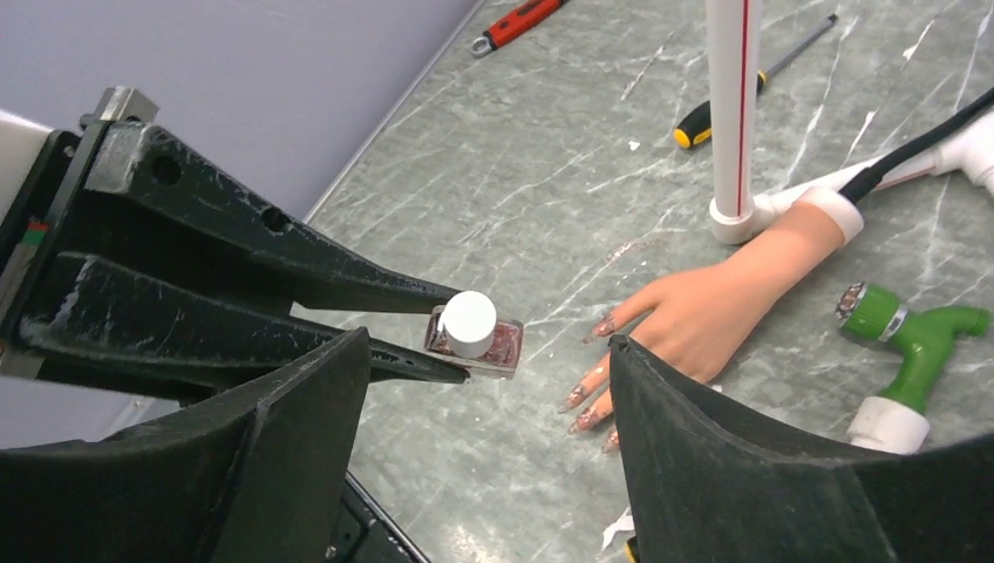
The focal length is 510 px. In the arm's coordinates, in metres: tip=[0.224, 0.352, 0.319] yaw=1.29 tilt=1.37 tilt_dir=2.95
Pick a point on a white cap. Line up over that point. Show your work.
White cap: at (467, 321)
Spot straight below the gripper: (486, 343)
Error right in the picture ≈ -0.004 m
Error up in the picture ≈ 0.005 m
Picture right, in the arm's axes = (cos(yaw), sin(yaw)) = (cos(1.29), sin(1.29)) = (0.277, 0.961)
Picture up, in the arm's axes = (-sin(yaw), cos(yaw)) = (-0.961, 0.277)
Move = error right × picture right + error up × picture up = -0.004 × (0.277, 0.961) + 0.005 × (-0.961, 0.277) = (-0.006, -0.002) m
Goal = tip + move = (0.224, 0.352) + (-0.006, -0.002) = (0.218, 0.350) m
Length of the move = √((-0.006)² + (-0.002)²) = 0.006 m
Lined up before the move (within 0.02 m)? 0.006 < 0.02, so yes
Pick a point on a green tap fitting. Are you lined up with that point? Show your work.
Green tap fitting: at (875, 317)
Spot straight below the gripper: (486, 343)
Error right in the picture ≈ 0.169 m
Error up in the picture ≈ 0.089 m
Picture right, in the arm's axes = (cos(yaw), sin(yaw)) = (cos(1.29), sin(1.29)) = (0.277, 0.961)
Picture up, in the arm's axes = (-sin(yaw), cos(yaw)) = (-0.961, 0.277)
Move = error right × picture right + error up × picture up = 0.169 × (0.277, 0.961) + 0.089 × (-0.961, 0.277) = (-0.039, 0.187) m
Goal = tip + move = (0.224, 0.352) + (-0.039, 0.187) = (0.185, 0.539) m
Length of the move = √((-0.039)² + 0.187²) = 0.191 m
Lined up (within 0.02 m)? 0.191 ≥ 0.02, so no
